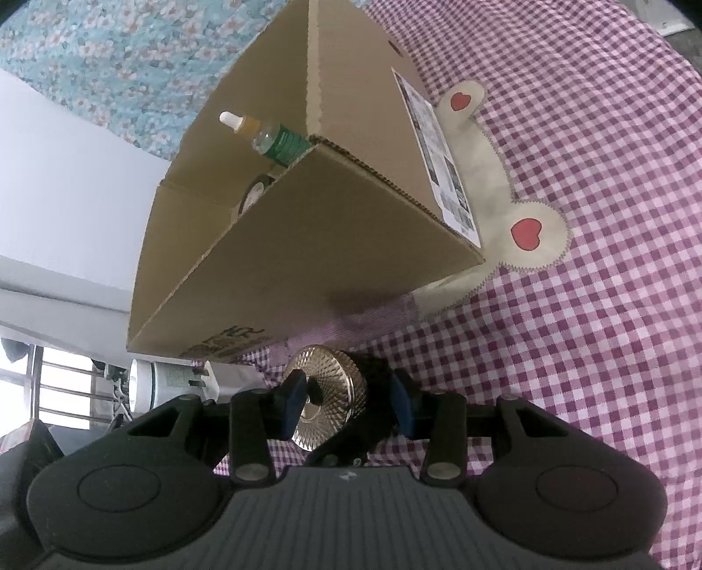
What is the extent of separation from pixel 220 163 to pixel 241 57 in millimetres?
137

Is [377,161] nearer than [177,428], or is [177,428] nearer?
[177,428]

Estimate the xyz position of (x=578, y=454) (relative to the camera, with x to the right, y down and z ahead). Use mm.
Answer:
(50, 34, 52)

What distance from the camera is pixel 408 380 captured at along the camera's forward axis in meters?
0.113

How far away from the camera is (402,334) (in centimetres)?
17.8

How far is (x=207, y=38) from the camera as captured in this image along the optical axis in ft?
1.993

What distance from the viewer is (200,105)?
83.3 centimetres

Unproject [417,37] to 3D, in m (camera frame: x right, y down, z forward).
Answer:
(0.064, -0.237, 0.223)

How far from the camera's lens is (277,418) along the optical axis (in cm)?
9.0

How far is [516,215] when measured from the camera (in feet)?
0.467

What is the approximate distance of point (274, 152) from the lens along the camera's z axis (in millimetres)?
253

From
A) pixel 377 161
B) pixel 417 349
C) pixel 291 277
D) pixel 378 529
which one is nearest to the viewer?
pixel 378 529

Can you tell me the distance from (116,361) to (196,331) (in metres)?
0.852

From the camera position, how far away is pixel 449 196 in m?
0.136

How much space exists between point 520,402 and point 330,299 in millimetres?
115

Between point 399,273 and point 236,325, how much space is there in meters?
0.113

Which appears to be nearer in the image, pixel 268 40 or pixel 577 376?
pixel 577 376

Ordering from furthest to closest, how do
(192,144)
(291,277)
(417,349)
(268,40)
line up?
(192,144) → (268,40) → (417,349) → (291,277)

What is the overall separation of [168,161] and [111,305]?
533mm

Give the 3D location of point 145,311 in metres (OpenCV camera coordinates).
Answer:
(-0.207, 0.015, 0.291)

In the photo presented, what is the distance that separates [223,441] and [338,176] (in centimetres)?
8.4

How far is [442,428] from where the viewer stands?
0.073 metres

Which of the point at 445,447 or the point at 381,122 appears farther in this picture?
the point at 381,122
